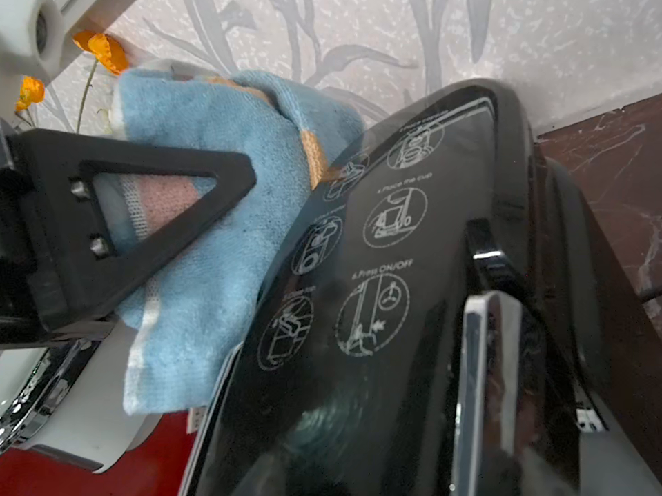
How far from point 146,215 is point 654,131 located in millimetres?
421

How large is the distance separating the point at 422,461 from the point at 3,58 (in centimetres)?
21.6

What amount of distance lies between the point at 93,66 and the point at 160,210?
57.7cm

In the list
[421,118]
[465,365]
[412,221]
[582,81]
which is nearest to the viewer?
[465,365]

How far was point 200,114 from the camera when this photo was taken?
216 millimetres

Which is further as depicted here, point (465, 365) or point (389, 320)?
point (389, 320)

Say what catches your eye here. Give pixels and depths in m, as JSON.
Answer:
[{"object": "printed top panel", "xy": [381, 234], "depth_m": 0.150}, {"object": "multicoloured cloth", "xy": [235, 222], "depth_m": 0.213}]

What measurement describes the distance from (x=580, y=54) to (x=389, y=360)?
1.532 ft

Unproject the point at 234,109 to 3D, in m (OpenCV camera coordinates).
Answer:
(-0.043, -0.060, 0.220)

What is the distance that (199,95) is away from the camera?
0.216 metres

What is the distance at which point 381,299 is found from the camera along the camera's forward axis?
13.1 cm

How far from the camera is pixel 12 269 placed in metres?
0.169

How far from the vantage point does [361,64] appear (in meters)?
0.552

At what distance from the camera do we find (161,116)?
0.692 feet

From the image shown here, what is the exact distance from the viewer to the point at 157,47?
64.4 centimetres

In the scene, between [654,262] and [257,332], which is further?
[654,262]

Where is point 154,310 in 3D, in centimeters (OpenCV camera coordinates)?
(-6.8, 2.2, 20.0)

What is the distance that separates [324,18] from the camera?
1.719ft
